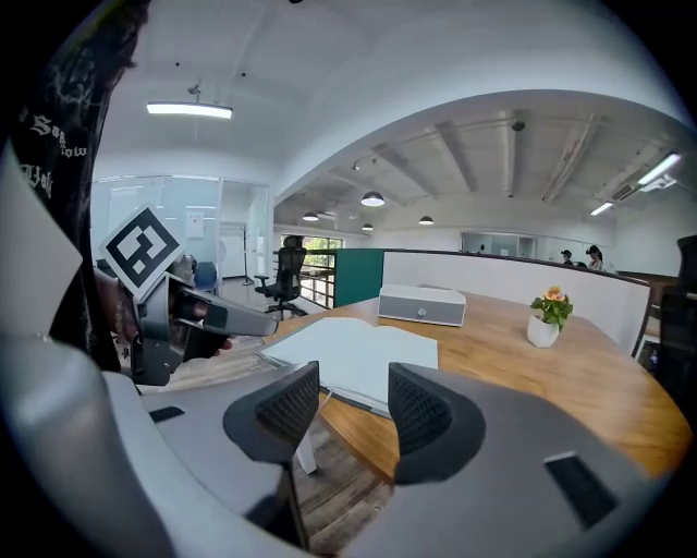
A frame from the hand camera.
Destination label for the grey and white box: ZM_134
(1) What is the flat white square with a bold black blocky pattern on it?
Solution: It is a visual marker tag, the kind used for tracking.
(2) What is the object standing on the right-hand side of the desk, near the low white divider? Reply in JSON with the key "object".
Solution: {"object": "potted flower"}
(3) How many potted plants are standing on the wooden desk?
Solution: Just one
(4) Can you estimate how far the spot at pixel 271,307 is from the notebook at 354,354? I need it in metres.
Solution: approximately 2.52 m
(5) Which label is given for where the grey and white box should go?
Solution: ZM_134
